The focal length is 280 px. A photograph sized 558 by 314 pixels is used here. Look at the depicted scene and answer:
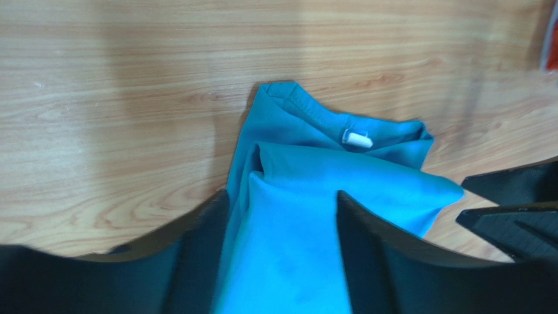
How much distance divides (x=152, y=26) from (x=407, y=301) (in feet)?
0.55

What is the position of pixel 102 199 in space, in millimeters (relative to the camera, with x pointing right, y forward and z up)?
(-111, 172, -24)

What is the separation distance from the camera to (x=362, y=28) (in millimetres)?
213

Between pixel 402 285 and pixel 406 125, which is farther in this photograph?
pixel 406 125

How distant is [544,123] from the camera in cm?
42.1

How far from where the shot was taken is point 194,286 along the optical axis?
8.9 cm

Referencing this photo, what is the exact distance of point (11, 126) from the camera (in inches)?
5.51

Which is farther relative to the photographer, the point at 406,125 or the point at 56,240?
the point at 406,125

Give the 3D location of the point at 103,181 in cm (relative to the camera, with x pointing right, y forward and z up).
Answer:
(-10.8, 16.9, -1.3)

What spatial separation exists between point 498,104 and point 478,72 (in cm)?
7.4

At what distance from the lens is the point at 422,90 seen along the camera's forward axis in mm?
269

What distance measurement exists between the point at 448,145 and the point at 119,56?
33.1 centimetres

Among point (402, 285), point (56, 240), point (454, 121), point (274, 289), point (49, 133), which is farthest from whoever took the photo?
point (454, 121)

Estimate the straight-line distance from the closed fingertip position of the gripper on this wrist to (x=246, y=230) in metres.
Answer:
0.05

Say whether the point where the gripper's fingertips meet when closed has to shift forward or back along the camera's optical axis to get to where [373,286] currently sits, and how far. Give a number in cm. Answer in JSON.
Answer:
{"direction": "back", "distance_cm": 6.7}

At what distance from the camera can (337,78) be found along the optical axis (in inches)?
8.63

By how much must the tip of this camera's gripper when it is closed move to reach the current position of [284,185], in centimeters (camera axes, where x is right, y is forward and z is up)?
(0.1, 3.3, 0.3)

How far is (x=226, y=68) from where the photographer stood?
0.18 meters

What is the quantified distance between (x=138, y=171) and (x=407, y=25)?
233 mm

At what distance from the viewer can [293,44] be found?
19.2 centimetres

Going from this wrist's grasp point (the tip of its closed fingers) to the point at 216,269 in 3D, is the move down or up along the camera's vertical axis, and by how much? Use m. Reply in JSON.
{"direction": "down", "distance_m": 0.027}

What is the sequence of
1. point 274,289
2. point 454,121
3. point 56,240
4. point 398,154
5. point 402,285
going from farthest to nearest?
point 454,121, point 398,154, point 274,289, point 56,240, point 402,285

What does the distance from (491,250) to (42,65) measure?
26.10 inches

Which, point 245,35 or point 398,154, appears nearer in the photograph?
point 245,35

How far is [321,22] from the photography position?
0.643ft

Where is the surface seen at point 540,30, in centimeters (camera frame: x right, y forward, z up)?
(29.7, 32.4, 14.9)

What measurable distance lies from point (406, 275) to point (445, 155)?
1.034 ft
